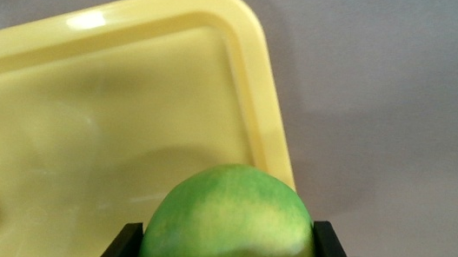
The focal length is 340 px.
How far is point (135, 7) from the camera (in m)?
0.177
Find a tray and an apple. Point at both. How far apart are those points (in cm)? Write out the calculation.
Tray: at (101, 108), depth ≈ 22.4 cm
Apple: at (228, 235), depth ≈ 12.1 cm
Gap in the image plane ≈ 10.3 cm
Depth gap = 22.4 − 12.1 = 10.3 cm
Distance = √(gap in the image plane² + depth gap²) = √(10.3² + 10.3²) = 14.6 cm
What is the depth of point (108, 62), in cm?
21.4
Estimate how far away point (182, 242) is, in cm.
12.1
